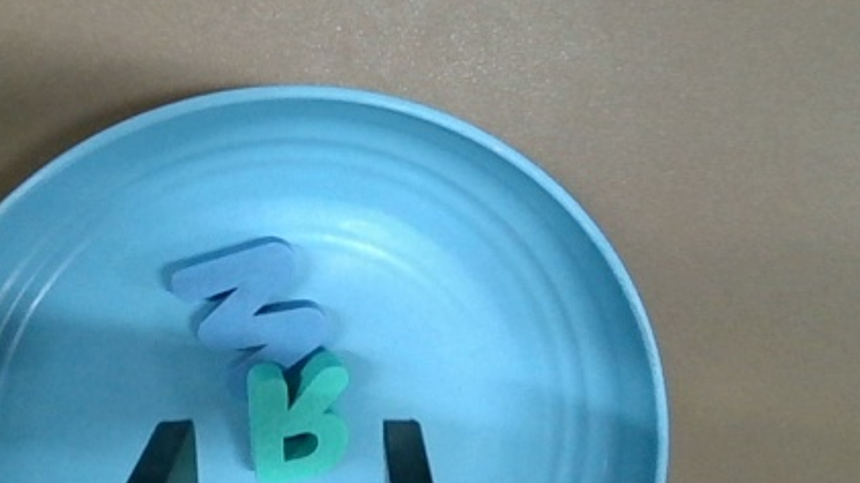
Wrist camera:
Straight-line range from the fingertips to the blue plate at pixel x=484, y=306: 7 centimetres.
